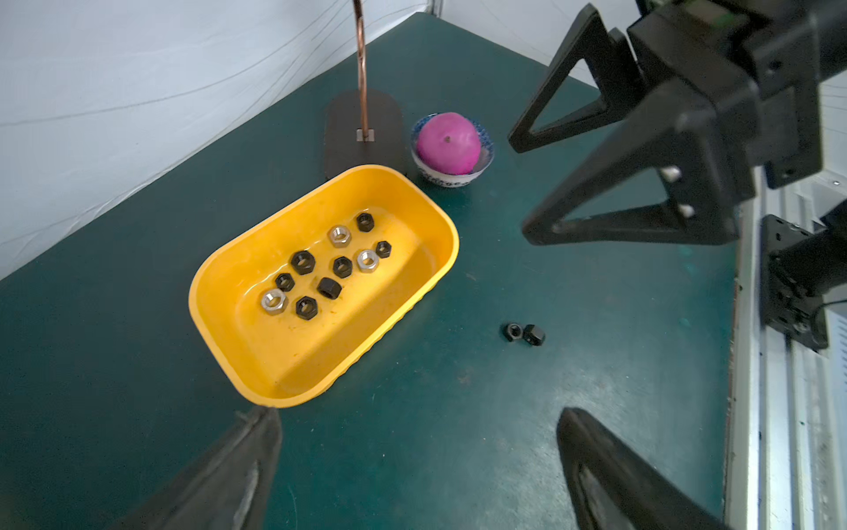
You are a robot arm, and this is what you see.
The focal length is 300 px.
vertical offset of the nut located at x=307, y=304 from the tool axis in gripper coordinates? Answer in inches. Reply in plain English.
For the arm to point straight at the nut located at x=307, y=304, its up/down shift in the gripper frame is 4.0 inches down.

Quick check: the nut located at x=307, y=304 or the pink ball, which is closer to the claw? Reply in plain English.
From the fingertips, the nearer of the nut located at x=307, y=304 and the pink ball is the nut.

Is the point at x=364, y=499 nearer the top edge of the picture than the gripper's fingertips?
No.

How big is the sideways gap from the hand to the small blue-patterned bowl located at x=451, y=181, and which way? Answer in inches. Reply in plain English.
The side offset from the fingertips to the small blue-patterned bowl works out to 1.7 inches right.

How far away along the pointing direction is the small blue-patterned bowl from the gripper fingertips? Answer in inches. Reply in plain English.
To be level with the small blue-patterned bowl, the gripper must still advance 12.6 inches.

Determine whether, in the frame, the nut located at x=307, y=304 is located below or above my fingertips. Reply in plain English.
In the frame, the nut located at x=307, y=304 is above the fingertips.

